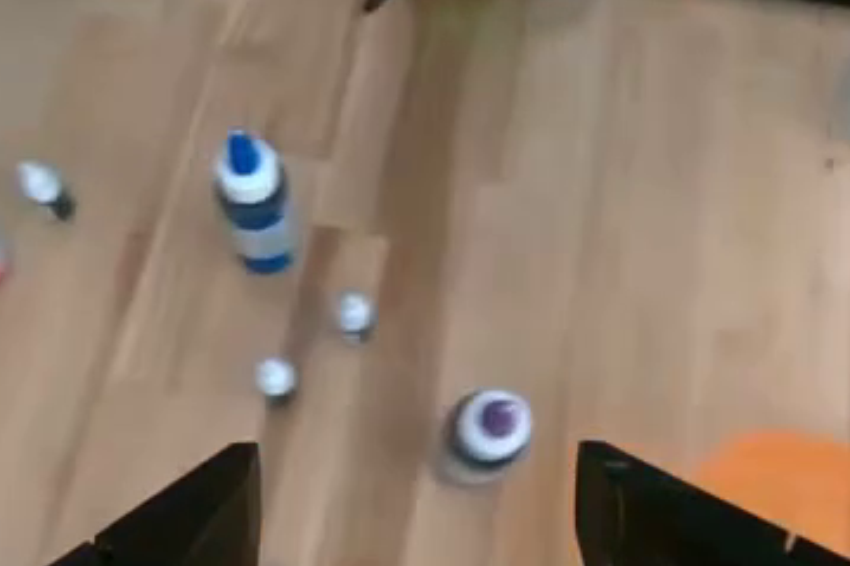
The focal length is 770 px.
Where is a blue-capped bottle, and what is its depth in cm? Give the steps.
Pixel: (249, 169)
Edges: (220, 206), (288, 198)
Span in the image = √((288 - 220)² + (206 - 198)²) = 68 px
Actual span ≈ 3.3 cm
Distance = focal length × actual span / span in the image = 770 × 3.3 / 68 = 37.4 cm
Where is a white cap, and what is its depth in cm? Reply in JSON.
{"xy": [39, 176], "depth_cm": 40.5}
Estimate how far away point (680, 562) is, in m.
0.076
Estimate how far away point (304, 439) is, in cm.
40.7
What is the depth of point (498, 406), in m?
0.308
